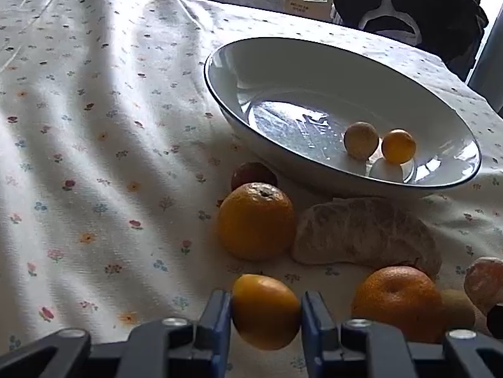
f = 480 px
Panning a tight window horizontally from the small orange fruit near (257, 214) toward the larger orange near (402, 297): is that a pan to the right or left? right
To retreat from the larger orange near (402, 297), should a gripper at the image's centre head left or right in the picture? left
